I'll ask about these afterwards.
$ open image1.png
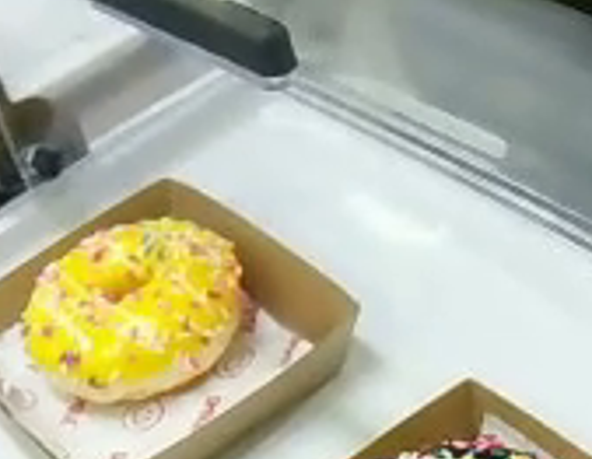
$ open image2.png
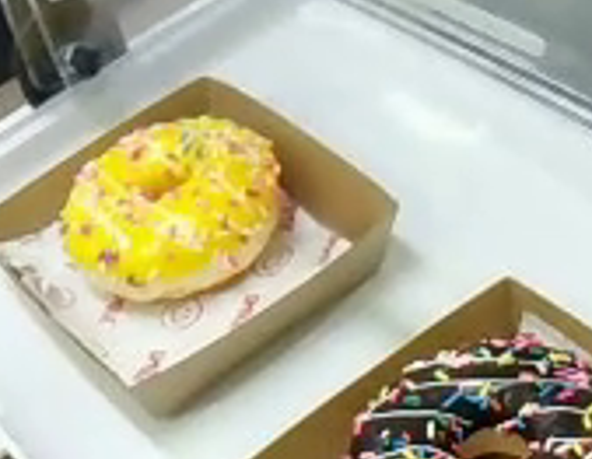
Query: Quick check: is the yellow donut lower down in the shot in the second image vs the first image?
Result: no
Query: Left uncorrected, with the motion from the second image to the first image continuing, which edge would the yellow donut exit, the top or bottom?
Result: bottom
